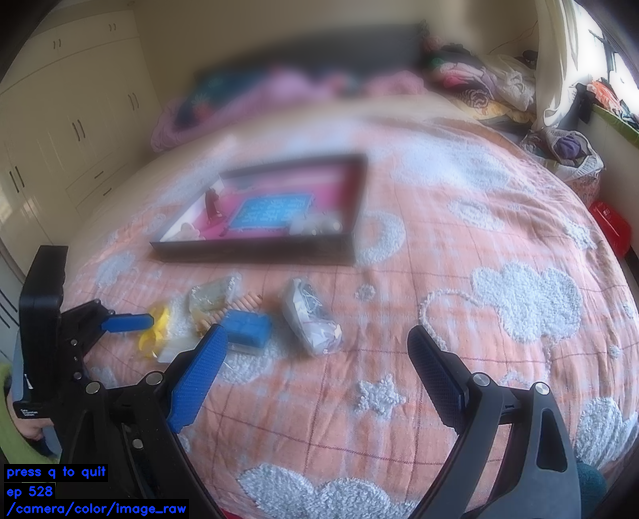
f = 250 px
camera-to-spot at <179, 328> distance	23.8 cm
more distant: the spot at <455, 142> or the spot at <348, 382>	The spot at <455, 142>
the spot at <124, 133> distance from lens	169.0 cm
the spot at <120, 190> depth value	99.5 cm
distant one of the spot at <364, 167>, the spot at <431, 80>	The spot at <431, 80>
